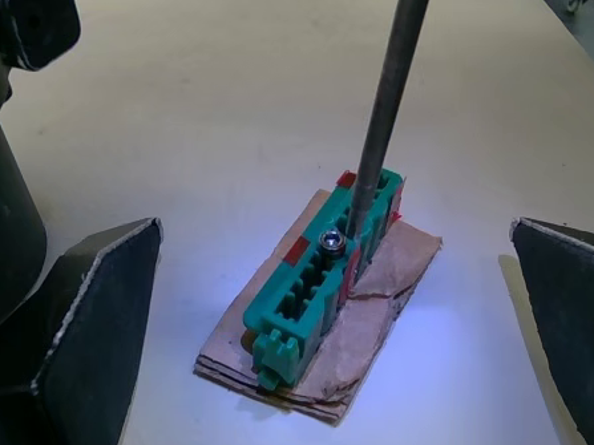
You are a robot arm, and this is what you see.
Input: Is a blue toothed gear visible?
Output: No
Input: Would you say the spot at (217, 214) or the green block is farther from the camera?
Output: spot at (217, 214)
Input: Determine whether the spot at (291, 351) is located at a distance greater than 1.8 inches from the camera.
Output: Yes
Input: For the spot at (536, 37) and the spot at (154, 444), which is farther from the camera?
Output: spot at (536, 37)
